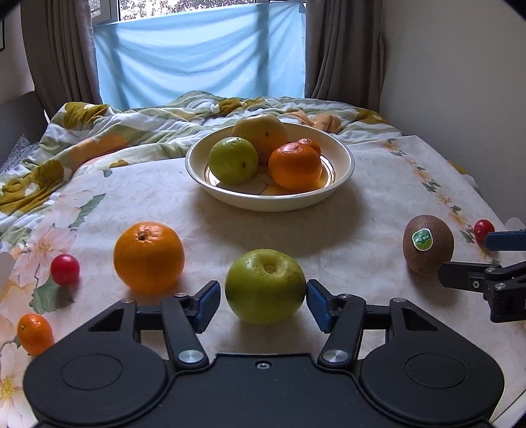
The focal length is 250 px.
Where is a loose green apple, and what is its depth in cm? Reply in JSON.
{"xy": [265, 285], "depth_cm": 12.5}
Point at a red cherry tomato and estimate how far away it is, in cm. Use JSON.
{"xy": [65, 269], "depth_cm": 16.2}
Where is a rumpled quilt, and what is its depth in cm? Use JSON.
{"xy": [131, 124], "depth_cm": 71.7}
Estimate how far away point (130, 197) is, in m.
0.263
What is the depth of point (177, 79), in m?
1.173
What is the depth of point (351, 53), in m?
1.019
